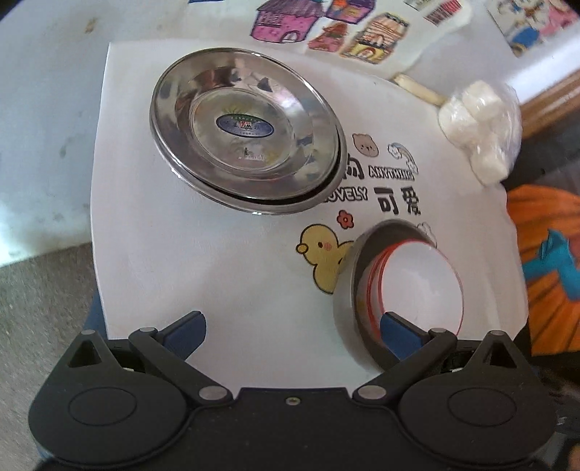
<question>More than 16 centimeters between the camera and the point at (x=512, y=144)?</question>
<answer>Yes</answer>
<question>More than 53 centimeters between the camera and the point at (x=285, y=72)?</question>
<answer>No</answer>
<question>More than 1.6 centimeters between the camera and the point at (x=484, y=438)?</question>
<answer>Yes</answer>
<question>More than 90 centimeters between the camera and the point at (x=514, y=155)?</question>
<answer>No</answer>
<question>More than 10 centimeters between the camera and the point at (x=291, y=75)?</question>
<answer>Yes</answer>
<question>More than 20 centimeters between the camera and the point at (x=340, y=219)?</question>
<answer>Yes</answer>
